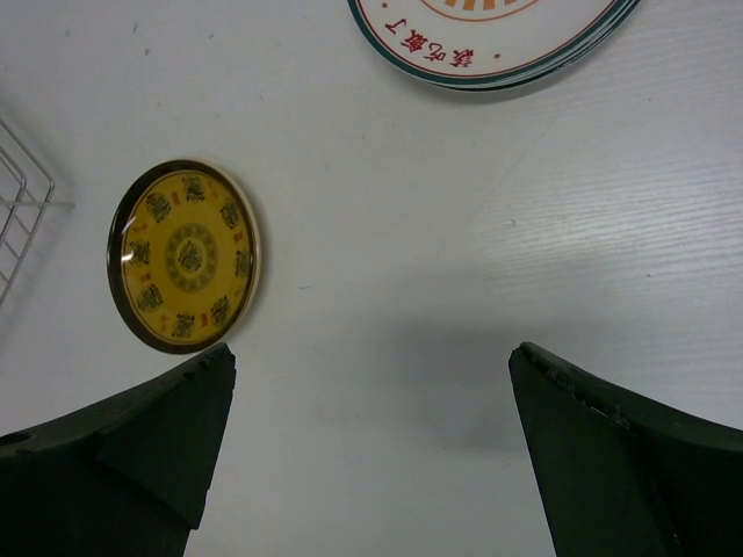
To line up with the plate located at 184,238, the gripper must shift left.
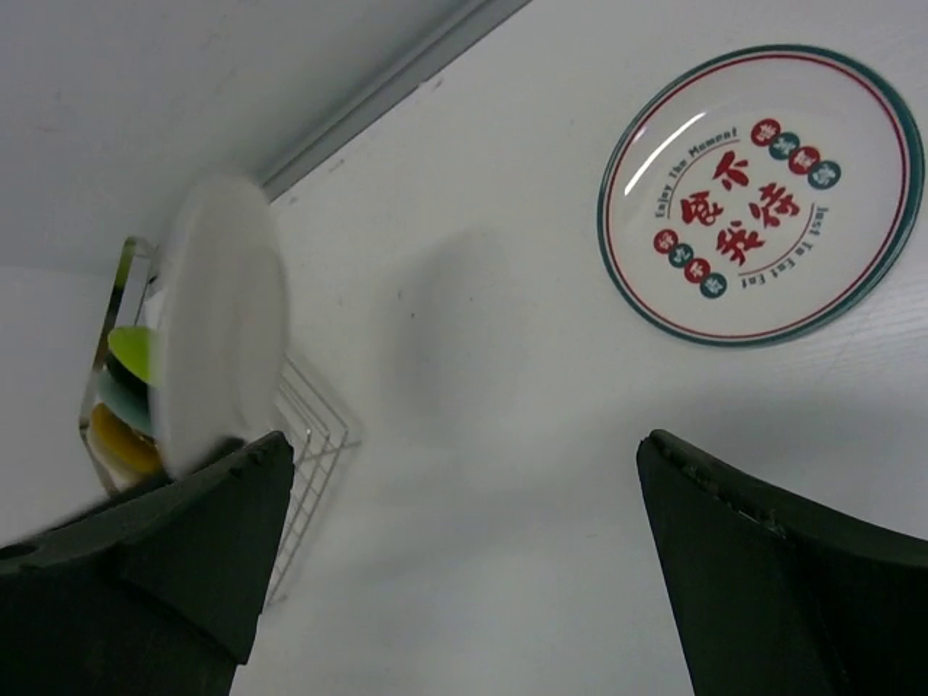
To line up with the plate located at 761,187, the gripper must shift right.
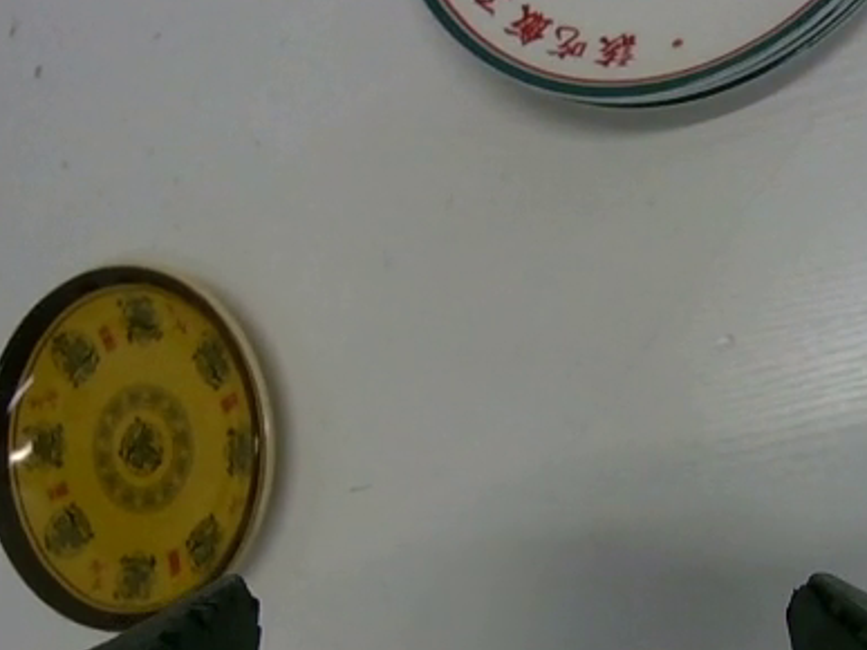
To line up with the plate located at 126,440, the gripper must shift left.
